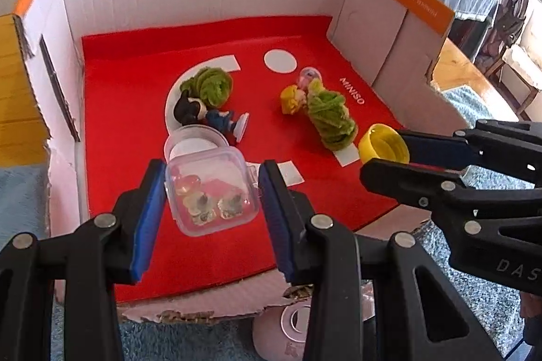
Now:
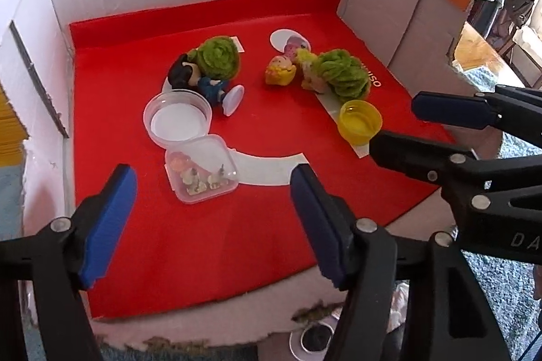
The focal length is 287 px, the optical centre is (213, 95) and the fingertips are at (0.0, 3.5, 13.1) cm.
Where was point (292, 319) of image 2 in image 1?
[283, 297]
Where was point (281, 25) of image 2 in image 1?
[275, 46]
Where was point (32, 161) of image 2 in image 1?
[55, 159]
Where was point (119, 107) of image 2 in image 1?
[127, 115]
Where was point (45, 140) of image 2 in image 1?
[63, 142]
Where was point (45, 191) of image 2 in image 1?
[64, 188]
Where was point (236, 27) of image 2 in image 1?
[234, 47]
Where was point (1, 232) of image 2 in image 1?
[27, 228]
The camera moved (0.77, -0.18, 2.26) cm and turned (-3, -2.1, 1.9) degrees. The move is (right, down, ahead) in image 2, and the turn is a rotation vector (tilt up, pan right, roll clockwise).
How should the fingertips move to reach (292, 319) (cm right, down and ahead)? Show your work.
Same point in image 1: (283, 297)
Lens distortion: too large to triangulate
Estimated depth ≈ 9.0 cm
Right of the camera ≈ 3.3 cm
Down from the camera ≈ 9.4 cm
Offset = (right, down, depth) - fingertips = (3.3, 9.4, 9.0) - (0.0, 3.5, 13.1) = (3.3, 5.9, -4.1) cm
Between the fingers? no
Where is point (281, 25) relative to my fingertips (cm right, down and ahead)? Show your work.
Same point in image 1: (275, 46)
Lens distortion: small
Without the rotation = (275, 46) rotated by (3, 2.1, -1.9) degrees = (285, 28)
Parallax in x = 285 - 281 = 4 px, too small to triangulate
Estimated depth ≈ 25.2 cm
Right of the camera ≈ 6.2 cm
Down from the camera ≈ -6.4 cm
Offset = (right, down, depth) - fingertips = (6.2, -6.4, 25.2) - (0.0, 3.5, 13.1) = (6.2, -9.9, 12.1) cm
Between the fingers? no
